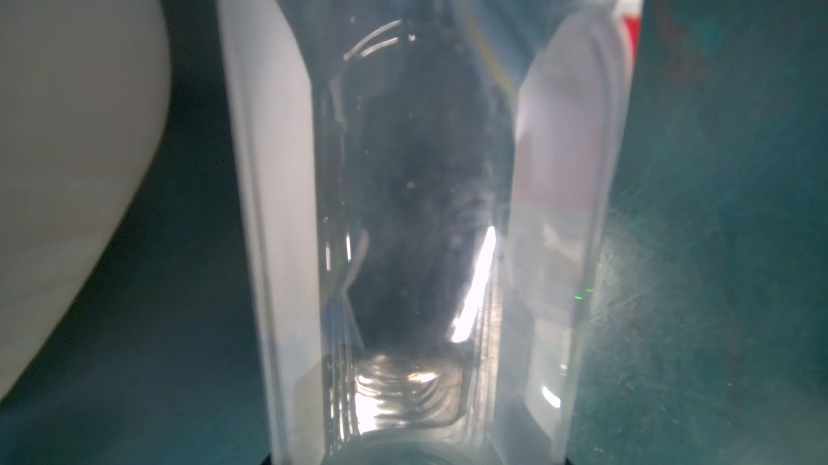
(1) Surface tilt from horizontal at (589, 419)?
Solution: 0°
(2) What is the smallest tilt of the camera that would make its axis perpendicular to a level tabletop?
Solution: 11°
